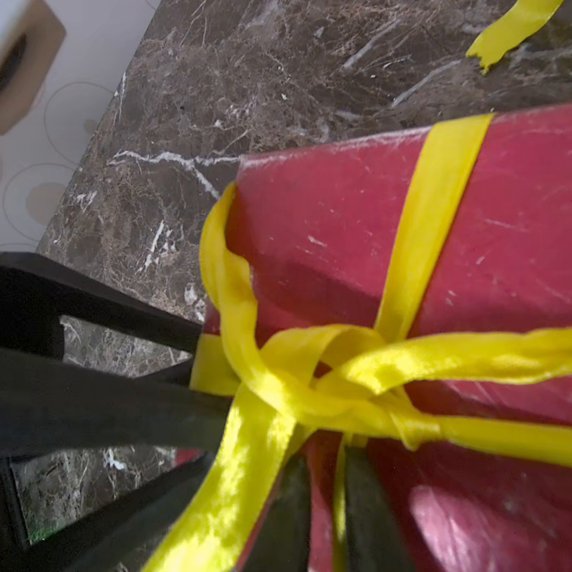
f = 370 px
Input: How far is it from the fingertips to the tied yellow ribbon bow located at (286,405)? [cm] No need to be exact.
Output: approx. 2 cm
